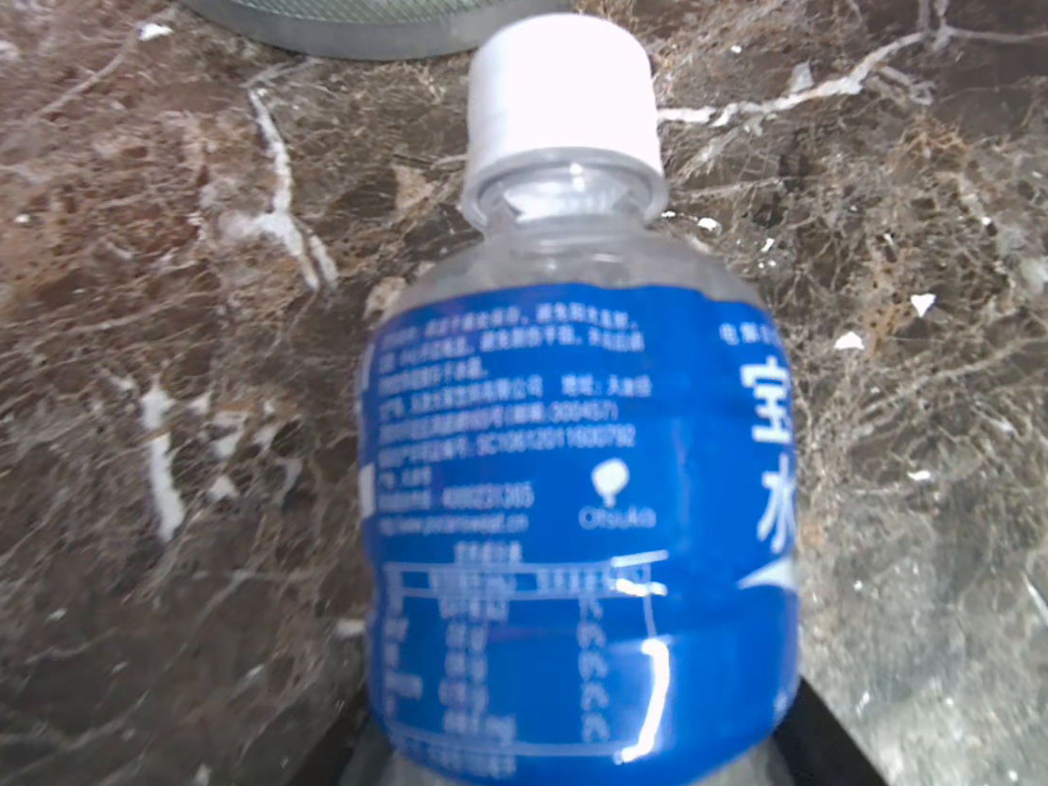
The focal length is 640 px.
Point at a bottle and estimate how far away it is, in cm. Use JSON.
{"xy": [577, 450], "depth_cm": 6.8}
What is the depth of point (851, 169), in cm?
21.4
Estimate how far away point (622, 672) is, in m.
0.065
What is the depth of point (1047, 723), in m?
0.165
